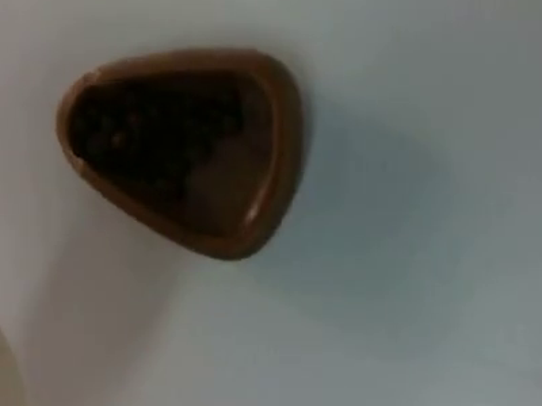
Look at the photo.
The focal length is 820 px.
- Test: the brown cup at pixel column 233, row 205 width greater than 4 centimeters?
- yes
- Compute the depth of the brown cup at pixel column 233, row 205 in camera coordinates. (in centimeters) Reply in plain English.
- I'd estimate 31.0 centimeters.
